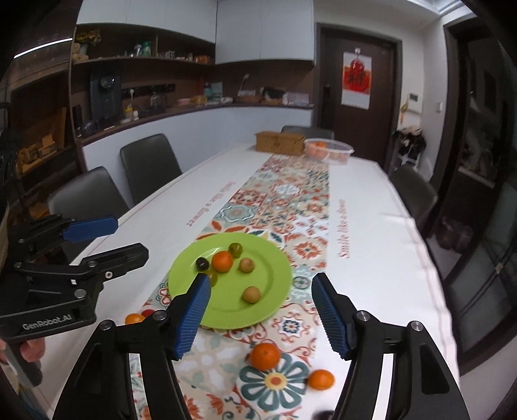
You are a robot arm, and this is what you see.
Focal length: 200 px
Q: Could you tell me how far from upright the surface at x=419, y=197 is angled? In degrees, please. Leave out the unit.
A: 26
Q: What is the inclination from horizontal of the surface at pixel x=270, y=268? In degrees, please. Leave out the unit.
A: 27
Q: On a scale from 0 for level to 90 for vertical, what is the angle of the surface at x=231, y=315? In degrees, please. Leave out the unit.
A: 20
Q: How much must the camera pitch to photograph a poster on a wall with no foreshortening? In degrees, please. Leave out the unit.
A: 32
